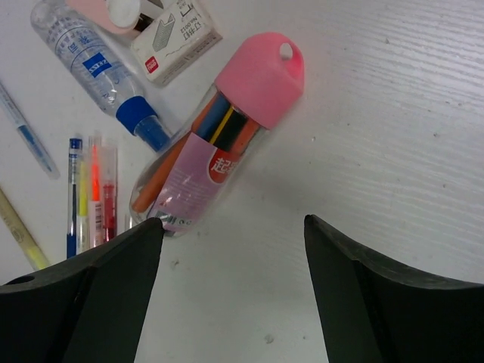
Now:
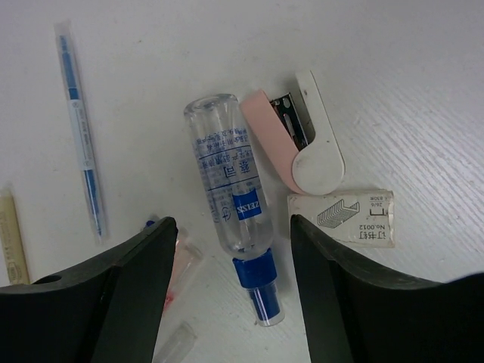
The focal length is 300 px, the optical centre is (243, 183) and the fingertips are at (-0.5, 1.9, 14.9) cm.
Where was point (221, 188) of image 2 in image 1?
[74, 62]
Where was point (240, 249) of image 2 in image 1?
[112, 102]
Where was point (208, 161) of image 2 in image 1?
[58, 49]
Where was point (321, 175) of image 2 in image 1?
[126, 6]
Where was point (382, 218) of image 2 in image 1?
[191, 12]
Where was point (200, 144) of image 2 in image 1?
[49, 42]
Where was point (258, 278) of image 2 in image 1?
[133, 117]
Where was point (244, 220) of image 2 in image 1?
[99, 76]
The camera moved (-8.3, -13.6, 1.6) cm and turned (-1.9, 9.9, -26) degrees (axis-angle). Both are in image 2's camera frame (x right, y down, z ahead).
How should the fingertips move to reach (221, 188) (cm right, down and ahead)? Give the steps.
Match in image 1: (74, 62)
Lens distortion: small
With the camera's turn undone = (74, 62) rotated by (1.9, -9.9, 26) degrees = (81, -45)
Parallax in y = -45 - 188 = -233 px
Pixels from centre = -45 - 183 = -228 px
Depth = (focal length × move down - pixels from centre × move ahead) / parallax = (300 × (-13.6) - (-228) × 1.6) / (-233) = (-4080 - (-364.8)) / (-233) = -3715.2 / (-233) = 15.9 cm
Right of the camera = (x - centre x) × depth / focal length = (221 - 243) × 15.9 / 300 = -1.2 cm
Down from the camera = (y - centre y) × depth / focal length = (188 - 183) × 15.9 / 300 = 0.3 cm
Offset = (right, down, depth) - fingertips = (-1.2, 0.3, 15.9) - (-0.5, 1.9, 14.9) = (-0.7, -1.6, 1.0) cm
Between the fingers? no
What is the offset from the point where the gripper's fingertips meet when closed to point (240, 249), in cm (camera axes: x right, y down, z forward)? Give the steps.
Match in image 1: (112, 102)
Lens distortion: small
With the camera's turn undone = (112, 102) rotated by (1.9, -9.9, 26) degrees = (103, 18)
Parallax in y = 18 - 249 = -231 px
Pixels from centre = 18 - 183 = -165 px
Depth = (focal length × move down - pixels from centre × move ahead) / parallax = (300 × (-13.6) - (-165) × 1.6) / (-231) = (-4080 - (-264)) / (-231) = -3816 / (-231) = 16.5 cm
Right of the camera = (x - centre x) × depth / focal length = (240 - 243) × 16.5 / 300 = -0.2 cm
Down from the camera = (y - centre y) × depth / focal length = (249 - 183) × 16.5 / 300 = 3.6 cm
Offset = (right, down, depth) - fingertips = (-0.2, 3.6, 16.5) - (-0.5, 1.9, 14.9) = (0.3, 1.7, 1.6) cm
Between the fingers? no
